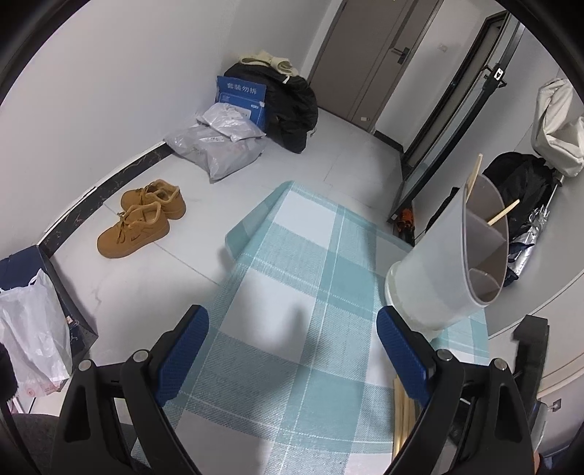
**From where the camera stands, is point column 208, row 252 or point column 408, row 338 closer?**
point column 408, row 338

**Compute the norm of the vector from point column 281, row 305 to point column 318, row 273. Answer in cm.**
6.0

**Determine the additional camera distance of point column 321, row 159 over point column 281, row 305. Answer in cm.**
109.7

**I'm checking: point column 318, row 273 further than 42 centimeters from the camera? Answer yes or no.**
No.

**Which is the more faraway one, point column 236, row 346 or point column 112, row 246?**
point column 112, row 246

**What's the spatial distance between point column 208, row 252 and point column 321, row 159? Answer in cm.**
94.7

